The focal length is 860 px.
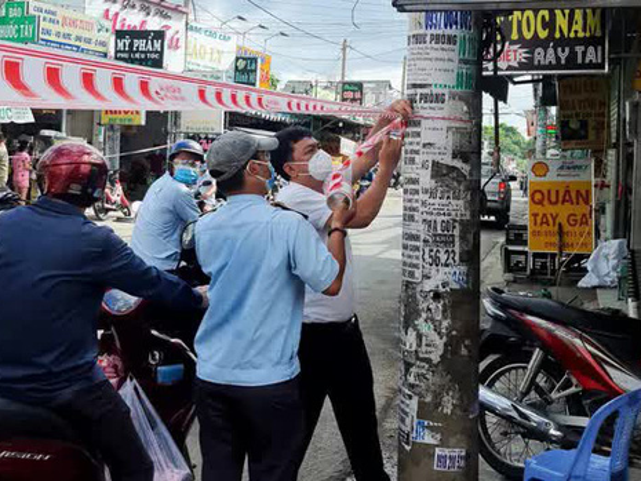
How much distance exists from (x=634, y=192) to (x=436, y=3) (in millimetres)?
5777

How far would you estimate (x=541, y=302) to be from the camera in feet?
15.7

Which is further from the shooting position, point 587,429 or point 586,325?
point 586,325

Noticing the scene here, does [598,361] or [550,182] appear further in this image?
[550,182]

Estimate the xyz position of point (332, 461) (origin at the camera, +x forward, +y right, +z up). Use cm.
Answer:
(539, 8, -139)

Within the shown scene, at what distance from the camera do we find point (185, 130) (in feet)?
88.3

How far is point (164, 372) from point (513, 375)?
7.50 ft

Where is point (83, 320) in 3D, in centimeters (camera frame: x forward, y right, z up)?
(312, -87, -29)

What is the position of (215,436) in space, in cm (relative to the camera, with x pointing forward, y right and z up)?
(321, -39, -74)

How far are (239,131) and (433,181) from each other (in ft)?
2.88

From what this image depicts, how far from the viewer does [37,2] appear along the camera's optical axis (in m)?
20.1

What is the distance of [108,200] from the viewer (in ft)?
69.2

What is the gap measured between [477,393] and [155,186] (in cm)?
352

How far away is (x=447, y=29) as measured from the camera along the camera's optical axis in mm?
3653

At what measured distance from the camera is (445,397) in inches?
148

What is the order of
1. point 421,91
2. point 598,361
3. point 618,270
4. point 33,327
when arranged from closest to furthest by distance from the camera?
point 33,327 → point 421,91 → point 598,361 → point 618,270

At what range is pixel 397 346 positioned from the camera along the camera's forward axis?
867 cm

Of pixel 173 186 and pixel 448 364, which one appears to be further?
pixel 173 186

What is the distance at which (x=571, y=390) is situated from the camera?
15.7ft

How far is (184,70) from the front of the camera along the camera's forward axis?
2836cm

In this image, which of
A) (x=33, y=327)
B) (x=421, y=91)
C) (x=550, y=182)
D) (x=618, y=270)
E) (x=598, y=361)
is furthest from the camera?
(x=550, y=182)

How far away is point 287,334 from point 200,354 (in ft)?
1.18

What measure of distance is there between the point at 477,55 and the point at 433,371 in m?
1.39
